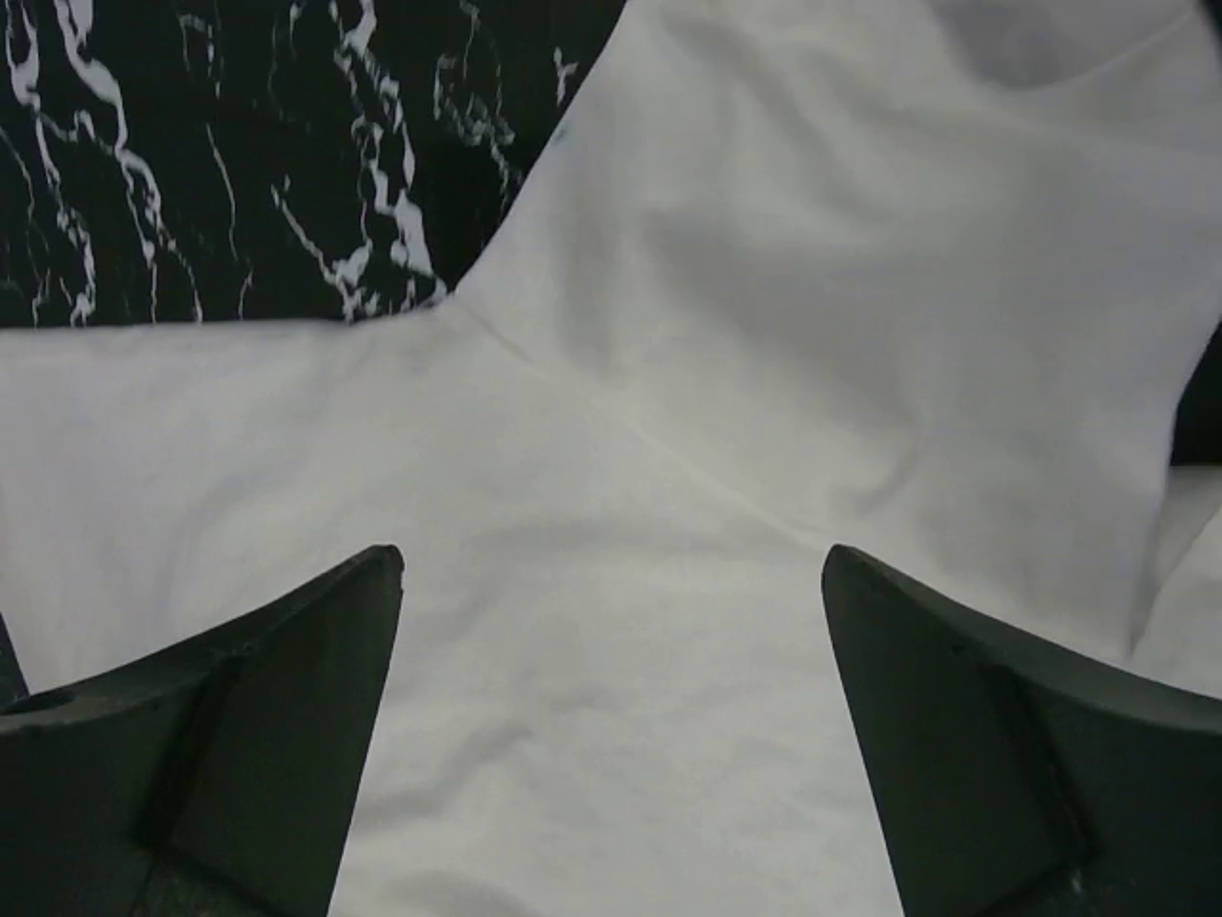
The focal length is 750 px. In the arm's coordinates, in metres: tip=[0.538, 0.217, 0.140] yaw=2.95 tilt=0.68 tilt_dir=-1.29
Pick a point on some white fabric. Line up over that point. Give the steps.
White fabric: pixel (816, 291)
Spot straight below the gripper: (739, 428)
Error right in the image ≈ 0.023 m
Error up in the image ≈ 0.047 m
Image right, in the arm's axes = (cos(yaw), sin(yaw)) = (cos(2.95), sin(2.95)) = (-0.982, 0.190)
Image up, in the arm's axes = (-sin(yaw), cos(yaw)) = (-0.190, -0.982)
Move = error right × image right + error up × image up = 0.023 × (-0.982, 0.190) + 0.047 × (-0.190, -0.982) = (-0.032, -0.042) m
New position = tip + move = (0.538, 0.217) + (-0.032, -0.042) = (0.506, 0.175) m
Length of the move = √((-0.032)² + (-0.042)²) = 0.053 m
Lined up to begin with (within 0.02 m)? 0.053 ≥ 0.02, so no
